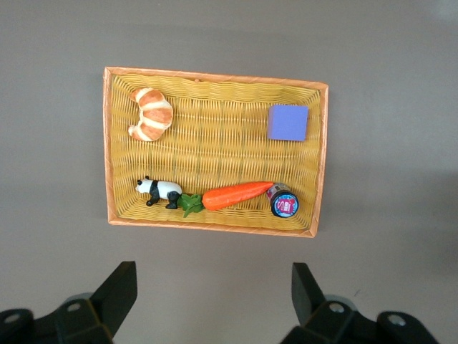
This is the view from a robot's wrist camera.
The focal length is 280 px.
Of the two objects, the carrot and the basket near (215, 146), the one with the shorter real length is the carrot.
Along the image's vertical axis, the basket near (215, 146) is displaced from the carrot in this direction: up.
